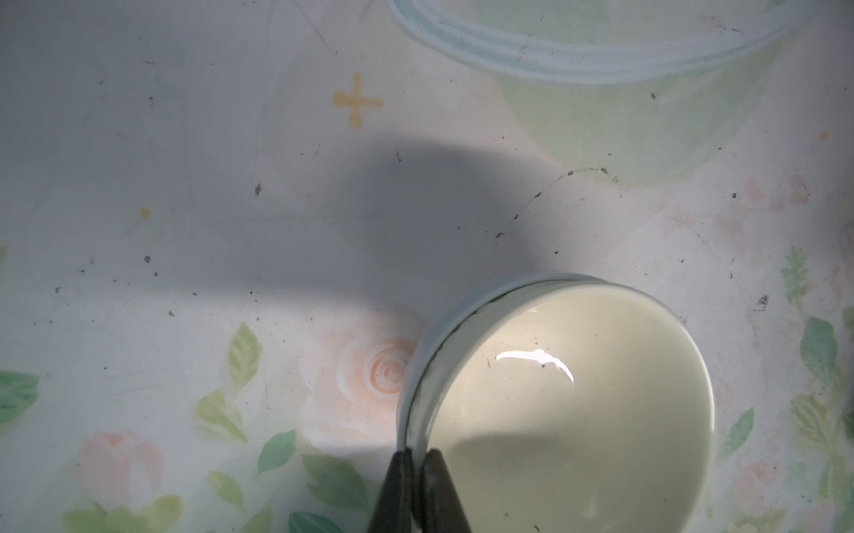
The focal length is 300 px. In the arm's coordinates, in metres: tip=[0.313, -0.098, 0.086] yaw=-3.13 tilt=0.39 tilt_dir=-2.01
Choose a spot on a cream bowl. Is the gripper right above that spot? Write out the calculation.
Cream bowl: pixel (577, 415)
Where the gripper would land: (394, 364)
Offset right in the picture ~ 0.079 m
Offset up in the picture ~ -0.011 m
Picture right, in the arm's axes = (cos(yaw), sin(yaw)) = (cos(-3.13), sin(-3.13)) = (-1.000, -0.012)
Picture up, in the arm's axes = (-sin(yaw), cos(yaw)) = (0.012, -1.000)
Move = offset right * picture right + offset up * picture up = 0.079 * (-1.000, -0.012) + (-0.011) * (0.012, -1.000) = (-0.079, 0.010) m
Goal = tip + move = (0.313, -0.098) + (-0.079, 0.010) = (0.234, -0.088) m
Distance to move = sqrt((-0.079)**2 + 0.010**2) = 0.080 m
Lined up (within 0.02 m)? 0.080 >= 0.02, so no
